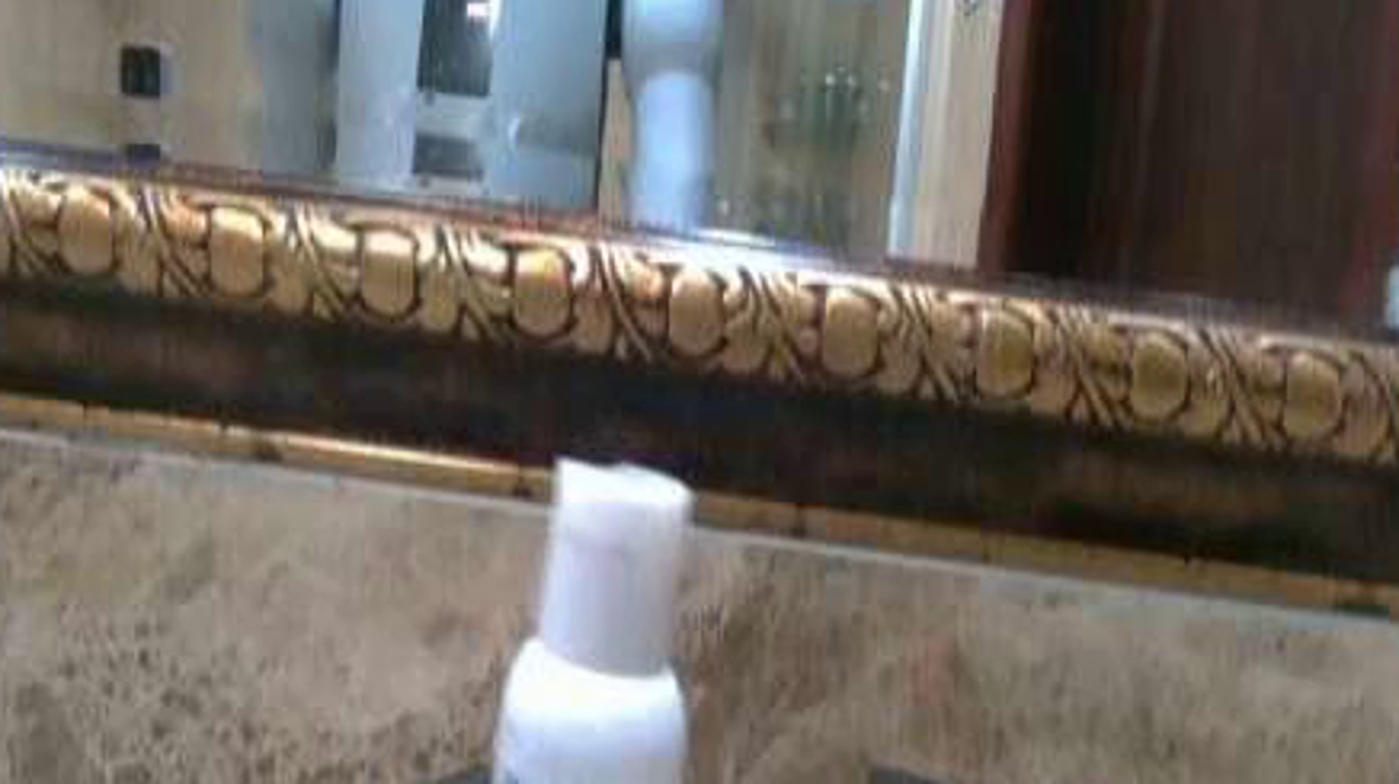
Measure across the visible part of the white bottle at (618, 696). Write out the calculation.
Real size: about 3.6 cm
Opposite edges: (508, 690), (683, 701)
Size in the image = sqrt((683 - 508)^2 + (701 - 690)^2) = 175 px
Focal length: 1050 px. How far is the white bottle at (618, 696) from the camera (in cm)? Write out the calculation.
Depth = focal length * real size / size in the image = 1050 * 3.6 / 175 = 21.6 cm
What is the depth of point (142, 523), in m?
0.284
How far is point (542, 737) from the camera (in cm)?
20.2
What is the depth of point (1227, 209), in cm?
107.4
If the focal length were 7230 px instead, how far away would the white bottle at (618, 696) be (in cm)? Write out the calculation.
Depth = focal length * real size / size in the image = 7230 * 3.6 / 175 = 148.7 cm
